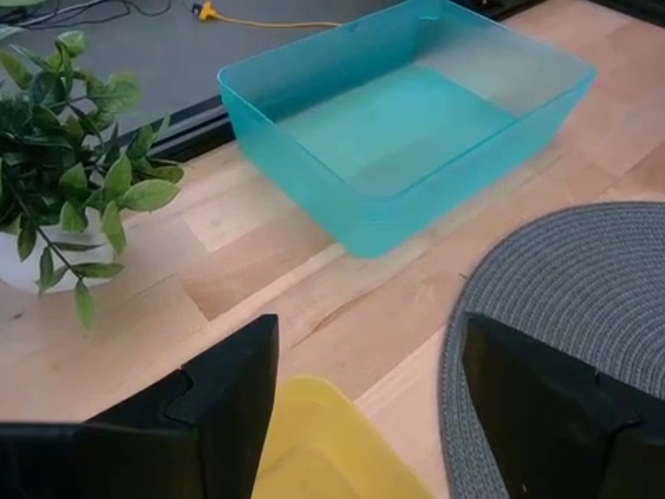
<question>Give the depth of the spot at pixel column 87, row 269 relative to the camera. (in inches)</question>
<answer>approximately 9.5 in</answer>
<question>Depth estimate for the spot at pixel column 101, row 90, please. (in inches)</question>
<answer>approximately 9.7 in</answer>
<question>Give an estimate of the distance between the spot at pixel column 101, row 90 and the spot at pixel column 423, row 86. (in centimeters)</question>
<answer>approximately 32.1 cm</answer>
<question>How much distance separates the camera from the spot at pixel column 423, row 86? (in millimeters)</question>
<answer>approximately 465 mm</answer>
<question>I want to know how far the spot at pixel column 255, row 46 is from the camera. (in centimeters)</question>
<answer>approximately 237.7 cm</answer>
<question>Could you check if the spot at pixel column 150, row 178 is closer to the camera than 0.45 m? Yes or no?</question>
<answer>yes</answer>
